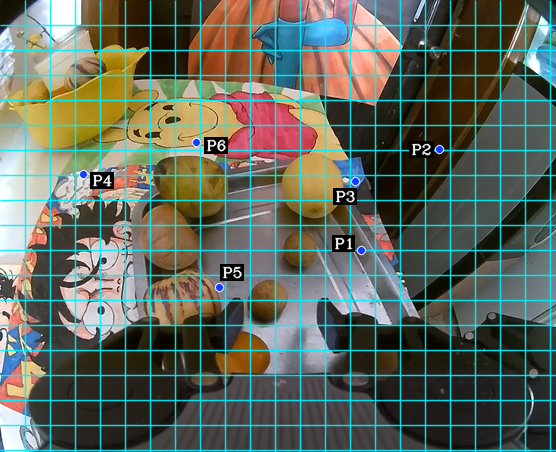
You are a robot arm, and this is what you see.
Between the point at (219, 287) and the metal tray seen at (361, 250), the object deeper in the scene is the metal tray seen at (361, 250).
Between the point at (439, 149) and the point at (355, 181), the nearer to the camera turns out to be the point at (355, 181).
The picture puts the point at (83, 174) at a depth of 22.4cm.
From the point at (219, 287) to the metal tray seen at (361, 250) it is 12.6cm.
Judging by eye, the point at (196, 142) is 29.2cm from the camera.
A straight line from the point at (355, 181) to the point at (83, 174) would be 31.6cm long.
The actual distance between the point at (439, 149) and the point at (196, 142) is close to 69.1cm.
